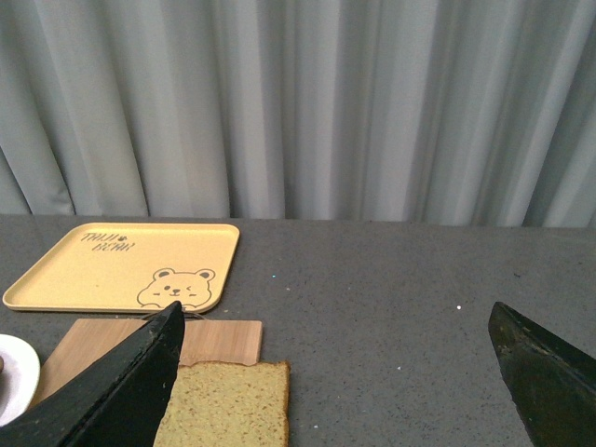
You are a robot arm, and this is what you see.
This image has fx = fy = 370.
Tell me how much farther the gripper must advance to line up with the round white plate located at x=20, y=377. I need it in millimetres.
roughly 180 millimetres
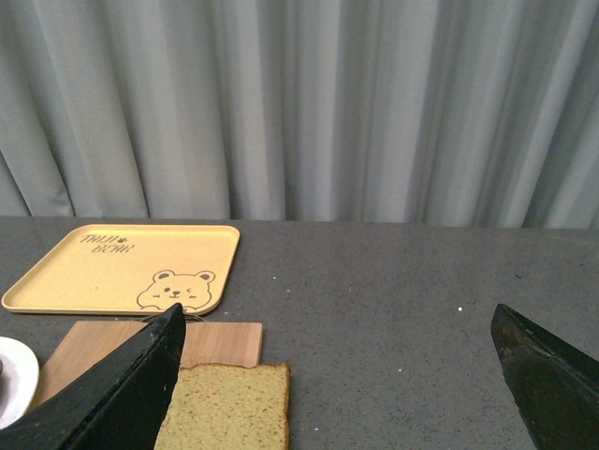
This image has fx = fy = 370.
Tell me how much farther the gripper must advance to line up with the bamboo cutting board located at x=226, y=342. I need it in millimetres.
roughly 240 millimetres
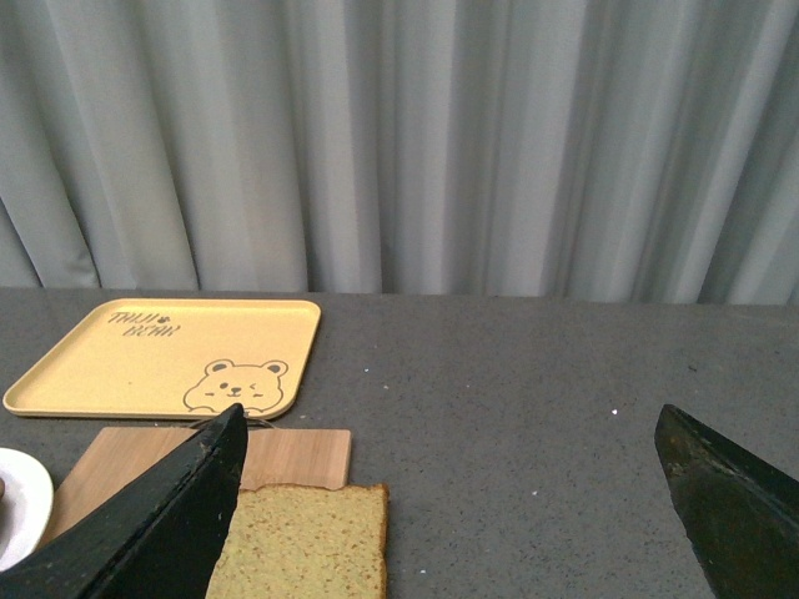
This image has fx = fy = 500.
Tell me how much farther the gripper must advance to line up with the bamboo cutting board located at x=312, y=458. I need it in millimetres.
roughly 236 millimetres
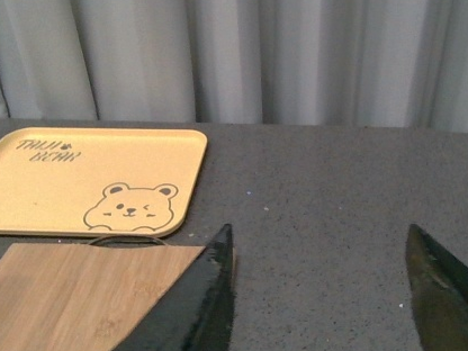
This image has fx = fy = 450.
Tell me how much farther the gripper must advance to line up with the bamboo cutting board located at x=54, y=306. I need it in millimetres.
roughly 196 millimetres
